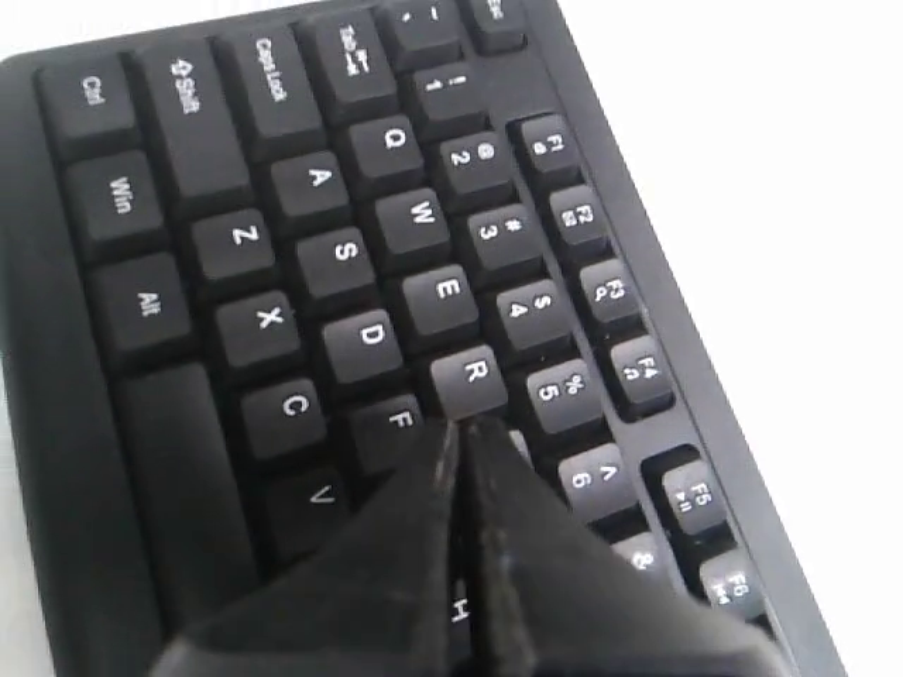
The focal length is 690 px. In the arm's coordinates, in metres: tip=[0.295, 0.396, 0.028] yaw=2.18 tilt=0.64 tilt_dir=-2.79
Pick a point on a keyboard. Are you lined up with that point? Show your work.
Keyboard: pixel (305, 232)
Spot straight below the gripper: (437, 503)
Offset right in the image ≈ -0.030 m
Offset up in the image ≈ 0.056 m
Image right, in the arm's axes = (cos(yaw), sin(yaw)) = (cos(2.18), sin(2.18)) = (-0.572, 0.820)
Image up, in the arm's axes = (-sin(yaw), cos(yaw)) = (-0.820, -0.572)
Move = offset right × image right + offset up × image up = -0.030 × (-0.572, 0.820) + 0.056 × (-0.820, -0.572) = (-0.029, -0.057) m
Goal = tip + move = (0.295, 0.396) + (-0.029, -0.057) = (0.266, 0.339) m
Distance to move = √((-0.029)² + (-0.057)²) = 0.064 m
Lined up (within 0.02 m)? 0.064 ≥ 0.02, so no
